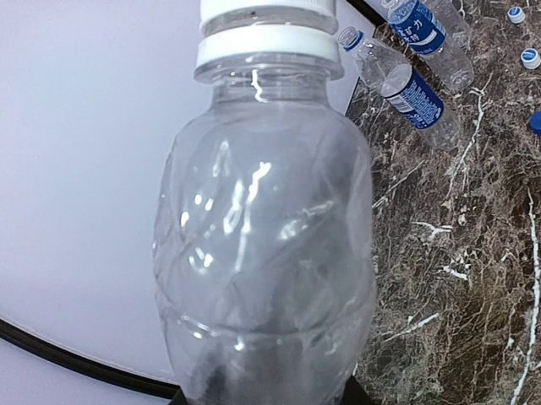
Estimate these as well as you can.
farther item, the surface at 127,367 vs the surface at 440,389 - the surface at 127,367
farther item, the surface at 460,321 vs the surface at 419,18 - the surface at 419,18
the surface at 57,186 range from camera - 47cm
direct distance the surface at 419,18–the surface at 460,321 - 40cm
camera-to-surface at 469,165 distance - 33cm
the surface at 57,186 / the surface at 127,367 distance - 42cm
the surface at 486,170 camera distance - 30cm
